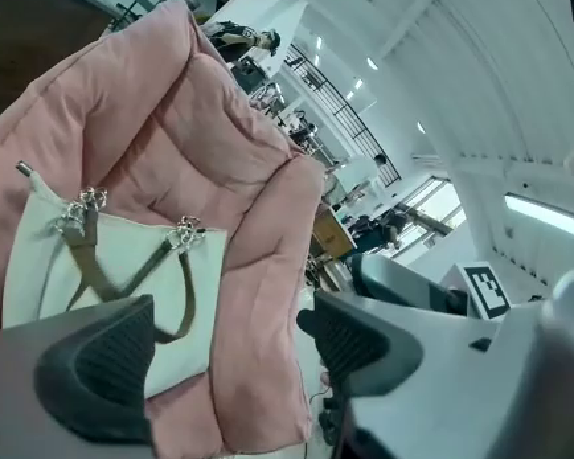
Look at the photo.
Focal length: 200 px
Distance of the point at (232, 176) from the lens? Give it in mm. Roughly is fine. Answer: The depth is 468 millimeters.
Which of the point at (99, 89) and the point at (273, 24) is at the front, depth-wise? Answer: It looks like the point at (99, 89) is nearer.
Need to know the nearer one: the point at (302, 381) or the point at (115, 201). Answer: It looks like the point at (115, 201) is nearer.
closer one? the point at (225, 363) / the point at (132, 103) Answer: The point at (132, 103) is nearer.
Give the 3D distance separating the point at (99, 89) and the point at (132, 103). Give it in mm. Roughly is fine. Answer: Just about 70 millimeters.
